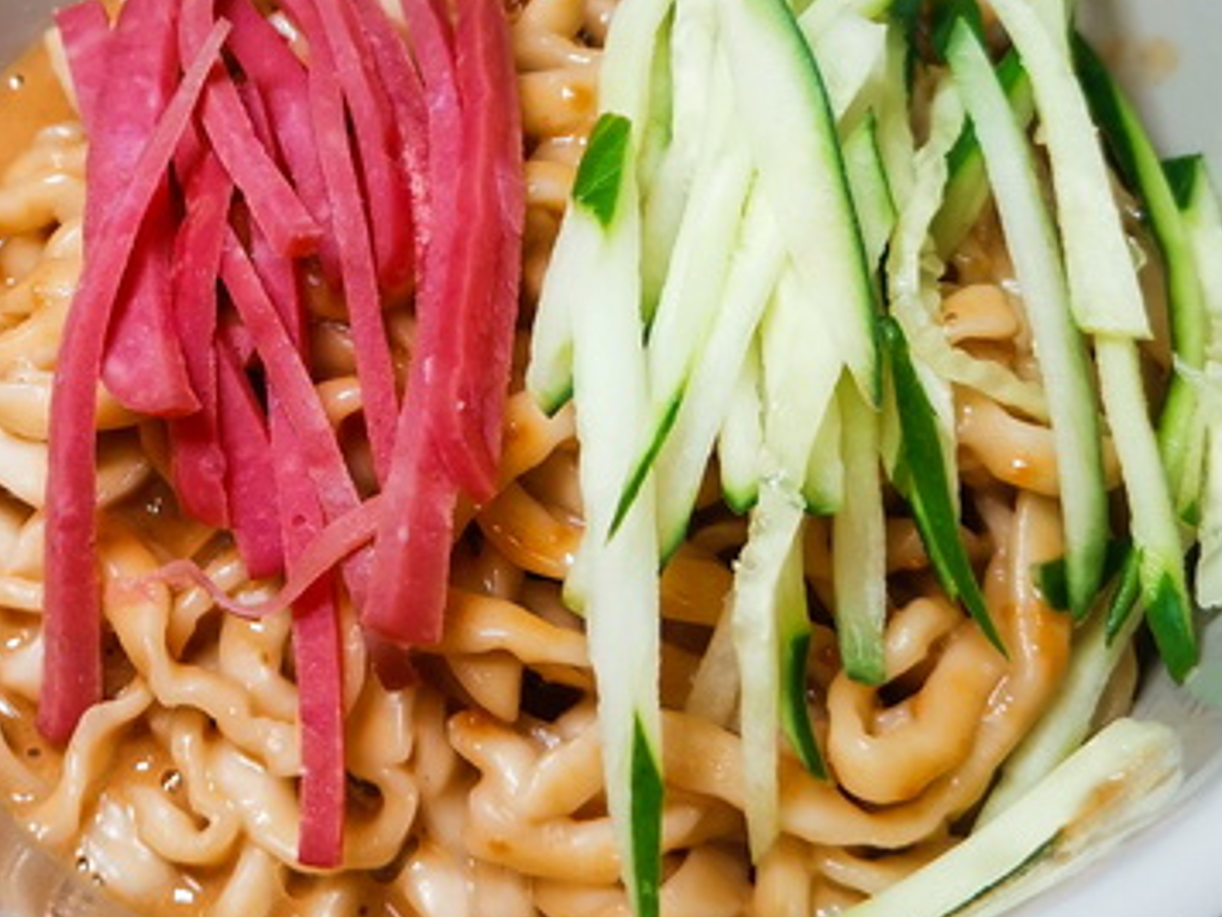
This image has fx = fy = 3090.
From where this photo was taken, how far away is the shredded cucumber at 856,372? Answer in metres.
about 0.252 m
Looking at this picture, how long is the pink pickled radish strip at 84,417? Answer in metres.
about 0.062 m
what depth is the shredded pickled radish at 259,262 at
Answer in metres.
about 0.269 m
